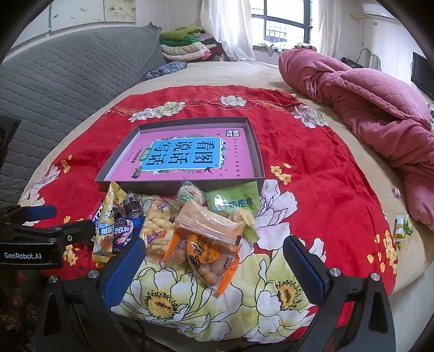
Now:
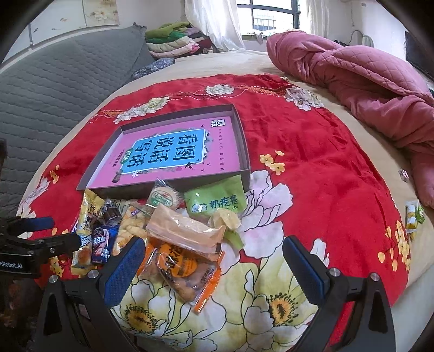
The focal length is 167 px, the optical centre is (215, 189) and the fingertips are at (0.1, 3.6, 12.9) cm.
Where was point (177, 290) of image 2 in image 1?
[202, 275]
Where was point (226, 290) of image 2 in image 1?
[243, 276]
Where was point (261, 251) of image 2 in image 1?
[271, 245]
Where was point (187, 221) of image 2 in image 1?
[215, 216]
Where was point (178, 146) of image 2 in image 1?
[196, 151]
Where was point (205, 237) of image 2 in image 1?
[229, 229]
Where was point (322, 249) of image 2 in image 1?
[320, 247]
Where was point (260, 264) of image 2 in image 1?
[271, 254]
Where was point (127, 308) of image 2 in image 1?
[148, 294]
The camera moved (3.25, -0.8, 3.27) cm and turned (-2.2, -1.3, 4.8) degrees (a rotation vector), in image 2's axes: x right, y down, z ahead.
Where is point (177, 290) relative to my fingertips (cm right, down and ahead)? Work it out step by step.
Match in image 1: (202, 275)
Lens distortion: too large to triangulate
Depth by eye ≈ 13.0 cm
Right of the camera ≈ -3.5 cm
Down from the camera ≈ 9.3 cm
Offset = (right, down, depth) - fingertips = (-3.5, 9.3, 13.0) - (0.1, 3.6, 12.9) = (-3.6, 5.7, 0.1) cm
Between the fingers? no
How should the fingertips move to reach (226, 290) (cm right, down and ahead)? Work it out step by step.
Match in image 1: (243, 276)
Lens distortion: too large to triangulate
Depth by eye ≈ 13.6 cm
Right of the camera ≈ 1.1 cm
Down from the camera ≈ 9.6 cm
Offset = (right, down, depth) - fingertips = (1.1, 9.6, 13.6) - (0.1, 3.6, 12.9) = (1.0, 6.0, 0.7) cm
Between the fingers? no
